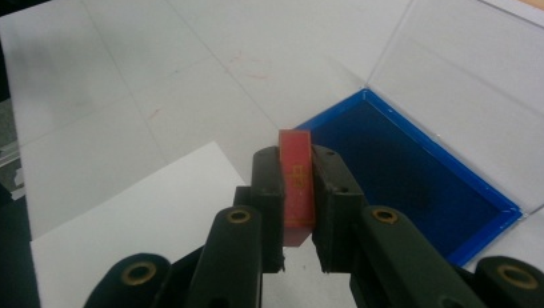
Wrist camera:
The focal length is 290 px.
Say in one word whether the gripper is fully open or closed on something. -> closed
Give me the depth of the red block located at (295,186). Reply in plain English. -> The red block located at (295,186) appears at a camera distance of 9.3 centimeters.
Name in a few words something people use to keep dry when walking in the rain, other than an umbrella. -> a waterproof raincoat
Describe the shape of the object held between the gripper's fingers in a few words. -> long rectangular block
What is the depth value of pixel (528,10)? Reply in plain English. -> Pixel (528,10) lies at roughly 30.7 centimeters from the camera.
Depth reading at pixel (26,42)? Reply in plain English. -> The camera depth at pixel (26,42) is 34.2 centimeters.
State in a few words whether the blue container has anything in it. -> it looks empty
Which is closest to the camera between the blue tray located at (411,175) and pixel (256,204)? Reply in plain English. -> In the comparison between the blue tray located at (411,175) and pixel (256,204), the closer to the camera is pixel (256,204).
